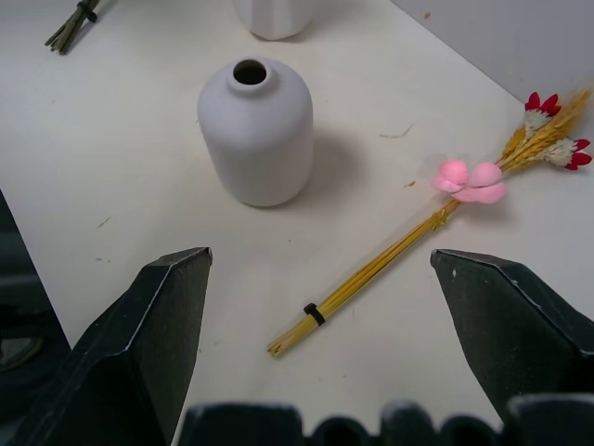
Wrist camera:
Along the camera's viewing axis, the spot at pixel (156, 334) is 6.5 centimeters out.
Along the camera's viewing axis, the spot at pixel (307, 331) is 22.3 centimeters out.
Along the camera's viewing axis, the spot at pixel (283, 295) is 23.3 centimeters out.
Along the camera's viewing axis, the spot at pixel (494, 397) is 7.6 centimeters out.
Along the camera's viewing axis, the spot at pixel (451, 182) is 24.1 centimeters out.
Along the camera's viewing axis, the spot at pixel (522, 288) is 6.9 centimeters out.
